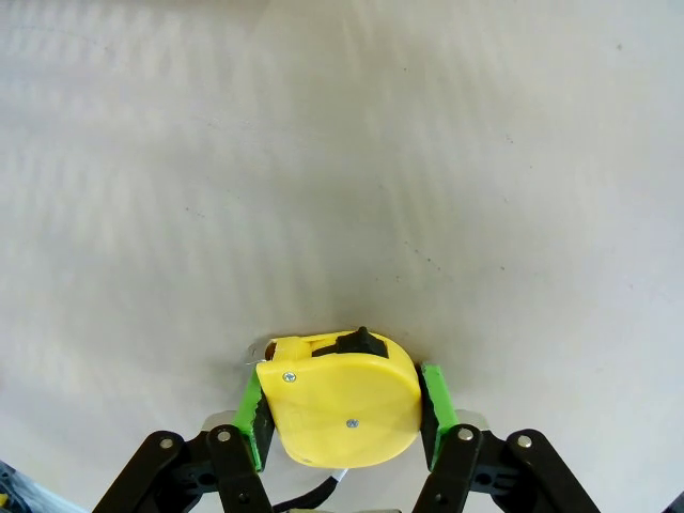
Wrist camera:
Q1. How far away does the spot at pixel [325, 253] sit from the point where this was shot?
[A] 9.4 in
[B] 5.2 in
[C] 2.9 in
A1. [B] 5.2 in

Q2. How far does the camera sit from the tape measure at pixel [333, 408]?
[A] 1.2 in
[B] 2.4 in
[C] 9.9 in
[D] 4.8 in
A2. [D] 4.8 in

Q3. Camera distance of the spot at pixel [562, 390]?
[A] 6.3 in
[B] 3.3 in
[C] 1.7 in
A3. [A] 6.3 in

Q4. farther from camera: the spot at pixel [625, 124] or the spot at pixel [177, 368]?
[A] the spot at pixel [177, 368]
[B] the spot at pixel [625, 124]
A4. [A] the spot at pixel [177, 368]

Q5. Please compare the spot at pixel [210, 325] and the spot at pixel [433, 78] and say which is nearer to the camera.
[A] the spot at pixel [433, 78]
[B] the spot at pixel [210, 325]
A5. [A] the spot at pixel [433, 78]

